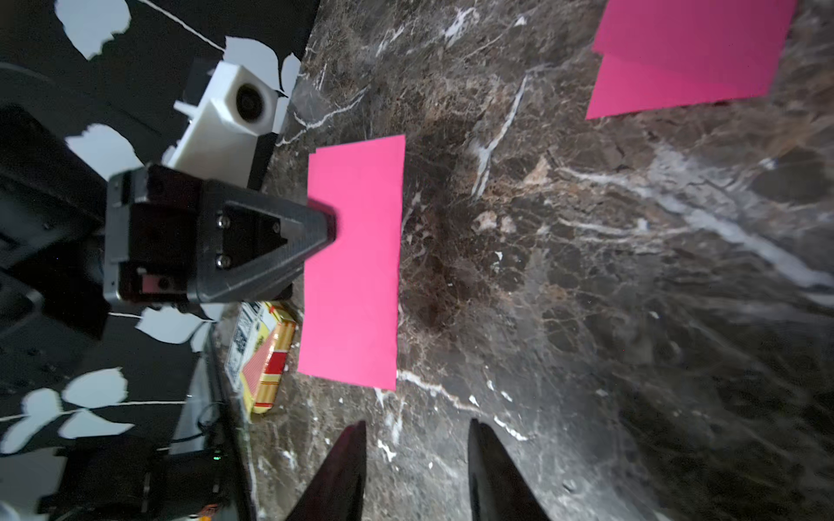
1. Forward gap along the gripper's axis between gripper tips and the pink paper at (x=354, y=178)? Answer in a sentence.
To be level with the pink paper at (x=354, y=178), the gripper must still advance 9.2 cm.
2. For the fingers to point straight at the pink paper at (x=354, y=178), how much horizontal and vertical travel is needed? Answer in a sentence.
For the TCP to aim directly at the pink paper at (x=354, y=178), the required in-plane correction is 3.2 cm to the left and 5.9 cm up.
